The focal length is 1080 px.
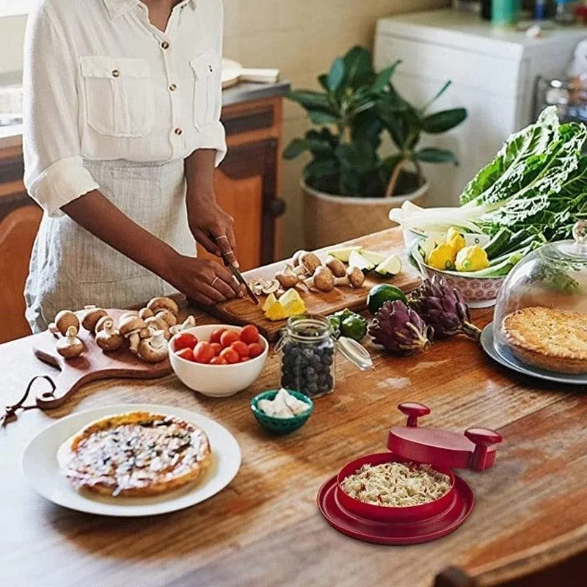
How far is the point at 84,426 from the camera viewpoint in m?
1.45

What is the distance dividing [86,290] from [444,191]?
2004 mm

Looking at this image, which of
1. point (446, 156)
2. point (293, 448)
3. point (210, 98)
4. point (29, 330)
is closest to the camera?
point (293, 448)

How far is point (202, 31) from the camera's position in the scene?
2.13 meters

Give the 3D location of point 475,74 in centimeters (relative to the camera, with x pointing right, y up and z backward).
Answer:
(61, 74, -363)

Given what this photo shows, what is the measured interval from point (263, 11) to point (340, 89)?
368mm

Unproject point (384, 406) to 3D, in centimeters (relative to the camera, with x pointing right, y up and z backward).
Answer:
(13, -16, -158)

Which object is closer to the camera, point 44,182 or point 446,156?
point 44,182

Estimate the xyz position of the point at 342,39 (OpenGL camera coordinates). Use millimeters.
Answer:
(177, 922, -3908)

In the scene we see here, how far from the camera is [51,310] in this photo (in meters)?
2.15

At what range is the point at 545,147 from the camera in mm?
2129

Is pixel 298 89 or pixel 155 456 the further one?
pixel 298 89

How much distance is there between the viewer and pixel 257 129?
10.5 ft

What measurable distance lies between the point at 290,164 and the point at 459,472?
2.64 m

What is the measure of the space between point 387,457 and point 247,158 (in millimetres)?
1930

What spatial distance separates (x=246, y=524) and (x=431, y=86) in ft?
9.00

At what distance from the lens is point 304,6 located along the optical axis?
3748mm

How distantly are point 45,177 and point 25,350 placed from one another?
35 cm

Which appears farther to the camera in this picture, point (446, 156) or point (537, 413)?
point (446, 156)

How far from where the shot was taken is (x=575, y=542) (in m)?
0.90

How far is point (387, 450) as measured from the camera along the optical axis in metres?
1.45

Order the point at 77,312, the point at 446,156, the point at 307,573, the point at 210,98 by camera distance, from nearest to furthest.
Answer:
the point at 307,573, the point at 77,312, the point at 210,98, the point at 446,156

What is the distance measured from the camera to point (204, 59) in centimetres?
213
